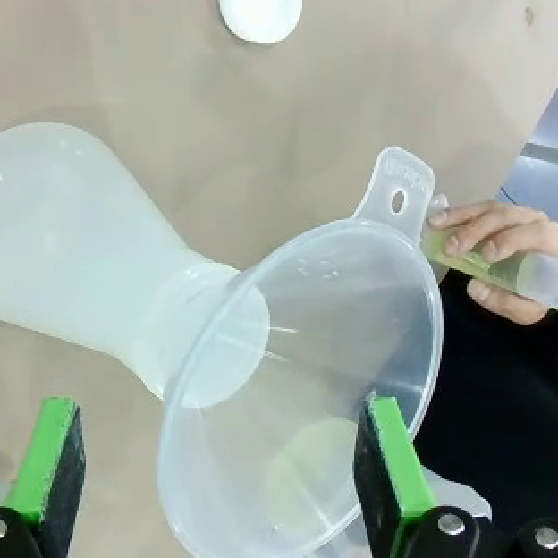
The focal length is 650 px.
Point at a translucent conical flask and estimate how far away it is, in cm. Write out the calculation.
Position in the image: (56, 242)
Edge pixels: (29, 328), (130, 176)
Apparent span = sqrt((130 - 29)**2 + (328 - 176)**2) = 182 px
Real span ~ 10.0 cm
Distance = focal length * real span / apparent span = 650 * 10.0 / 182 = 35.7 cm
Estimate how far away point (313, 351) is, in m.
0.20
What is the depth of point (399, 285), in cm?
17.7
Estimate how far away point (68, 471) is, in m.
0.13
